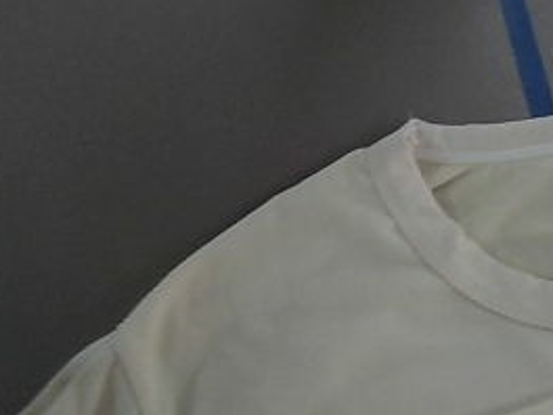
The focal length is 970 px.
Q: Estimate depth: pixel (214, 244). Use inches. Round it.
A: I'd say 14in.
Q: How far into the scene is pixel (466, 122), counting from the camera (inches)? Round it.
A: 15in, roughly.
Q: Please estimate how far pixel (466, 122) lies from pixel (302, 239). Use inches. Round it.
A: Just about 3in.
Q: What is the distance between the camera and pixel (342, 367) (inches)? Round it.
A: It's 14in away.
